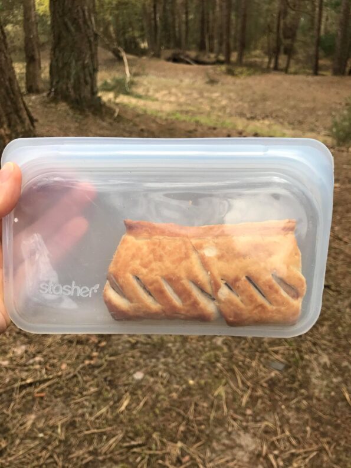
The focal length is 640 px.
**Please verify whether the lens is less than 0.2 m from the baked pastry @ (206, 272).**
No

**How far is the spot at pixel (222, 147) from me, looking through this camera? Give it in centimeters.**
36.0 cm

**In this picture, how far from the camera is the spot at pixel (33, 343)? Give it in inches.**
21.4 in

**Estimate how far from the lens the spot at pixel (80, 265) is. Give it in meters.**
0.395 m

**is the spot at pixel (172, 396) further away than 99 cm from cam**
No

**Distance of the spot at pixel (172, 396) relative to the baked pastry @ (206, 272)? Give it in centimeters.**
16.4 cm

